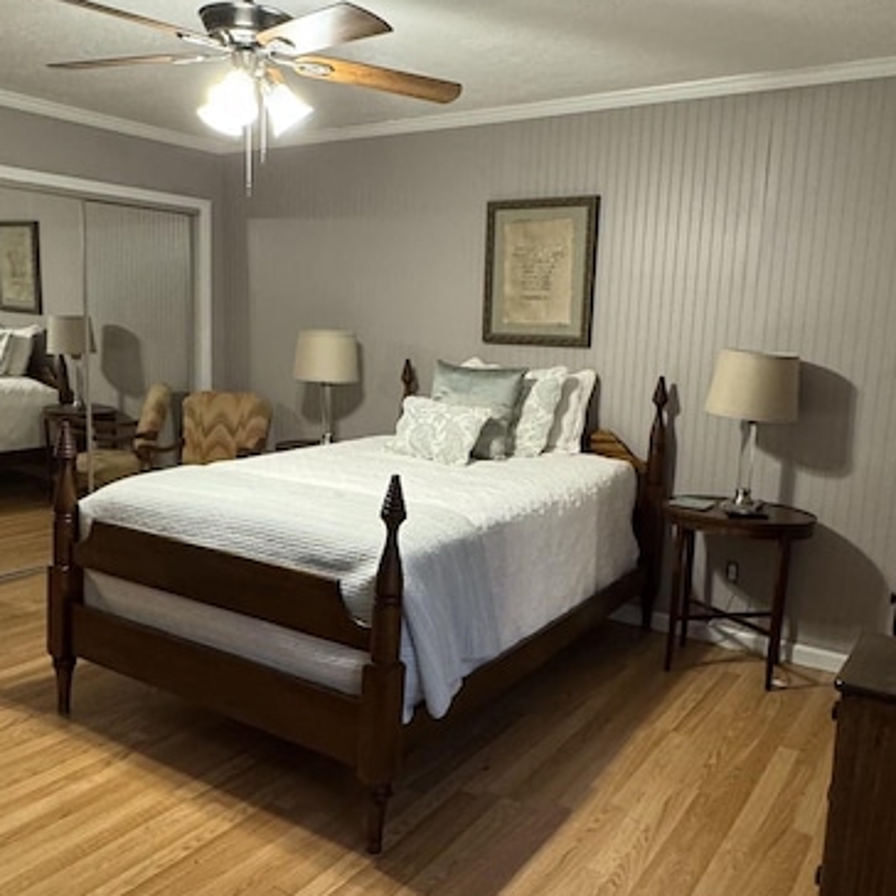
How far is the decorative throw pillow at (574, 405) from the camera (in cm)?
395.3
